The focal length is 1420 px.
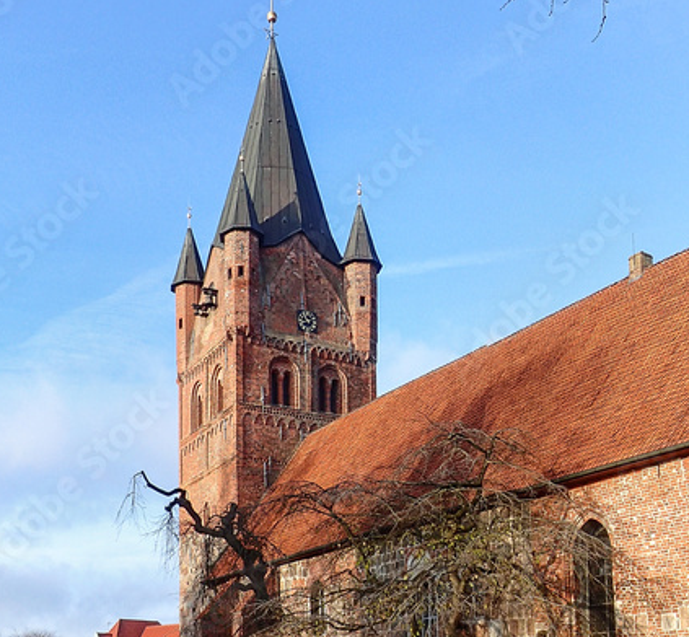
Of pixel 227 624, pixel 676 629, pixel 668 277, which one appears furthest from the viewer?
pixel 227 624

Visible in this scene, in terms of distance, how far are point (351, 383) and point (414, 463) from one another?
863 inches

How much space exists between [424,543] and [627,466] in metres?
3.67

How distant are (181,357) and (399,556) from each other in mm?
27568

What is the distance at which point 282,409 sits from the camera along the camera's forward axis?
46.3 metres

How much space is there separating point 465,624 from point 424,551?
1819mm

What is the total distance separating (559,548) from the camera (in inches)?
942

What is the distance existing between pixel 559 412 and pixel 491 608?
489 centimetres

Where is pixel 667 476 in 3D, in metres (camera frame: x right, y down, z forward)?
(5.24, 2.55, 23.06)

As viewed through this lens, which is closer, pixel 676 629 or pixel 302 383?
pixel 676 629

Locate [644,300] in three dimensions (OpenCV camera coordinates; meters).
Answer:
(6.05, -0.36, 28.48)

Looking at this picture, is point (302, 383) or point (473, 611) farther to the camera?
point (302, 383)

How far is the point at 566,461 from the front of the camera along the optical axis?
25551 millimetres

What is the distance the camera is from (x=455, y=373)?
35909 millimetres

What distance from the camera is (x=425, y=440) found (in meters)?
26.8

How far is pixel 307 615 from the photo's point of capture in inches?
1047

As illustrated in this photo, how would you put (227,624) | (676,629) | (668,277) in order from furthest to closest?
(227,624)
(668,277)
(676,629)

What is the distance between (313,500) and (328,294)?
849 inches

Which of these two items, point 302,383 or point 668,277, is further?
point 302,383

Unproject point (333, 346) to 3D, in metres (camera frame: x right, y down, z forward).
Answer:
(-0.35, 0.90, 47.55)

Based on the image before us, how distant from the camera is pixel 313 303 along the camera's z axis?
47540 millimetres

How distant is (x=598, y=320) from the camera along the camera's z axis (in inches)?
1171

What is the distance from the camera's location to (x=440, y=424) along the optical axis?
29.7 m
